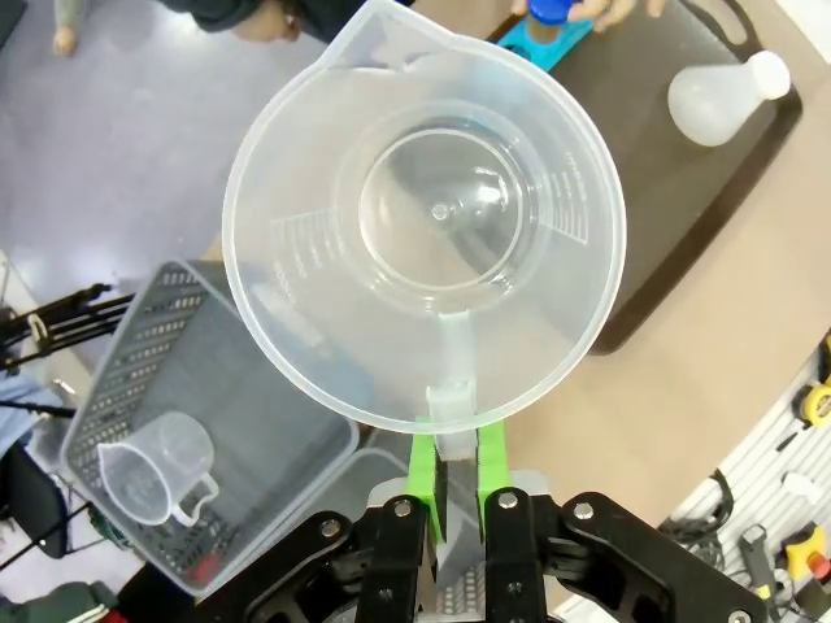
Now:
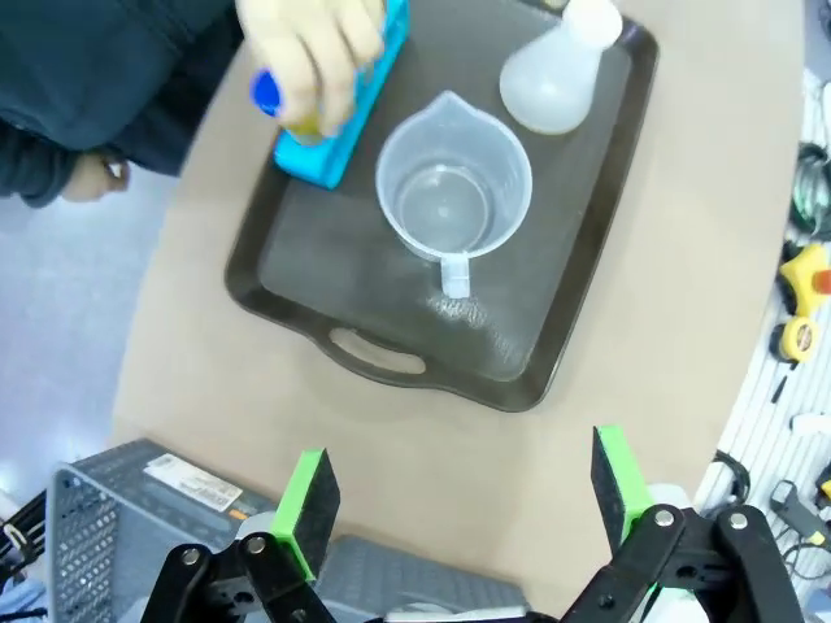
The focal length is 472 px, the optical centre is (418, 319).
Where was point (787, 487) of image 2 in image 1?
[759, 531]
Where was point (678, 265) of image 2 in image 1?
[753, 291]
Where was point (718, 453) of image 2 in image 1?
[717, 472]
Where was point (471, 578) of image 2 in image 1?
hidden
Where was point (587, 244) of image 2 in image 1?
[692, 242]
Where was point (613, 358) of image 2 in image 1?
[676, 344]
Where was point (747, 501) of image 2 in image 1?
[721, 528]
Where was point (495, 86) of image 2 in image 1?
[665, 85]
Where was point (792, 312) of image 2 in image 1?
[822, 380]
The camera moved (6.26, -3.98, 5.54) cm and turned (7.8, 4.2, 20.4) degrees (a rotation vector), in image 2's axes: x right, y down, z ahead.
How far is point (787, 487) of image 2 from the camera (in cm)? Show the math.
Same point in image 1: (759, 531)
Lens distortion: too large to triangulate
Depth ≈ 53.1 cm
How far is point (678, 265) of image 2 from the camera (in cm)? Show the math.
Same point in image 1: (753, 291)
Lens distortion: too large to triangulate
Depth ≈ 40.4 cm
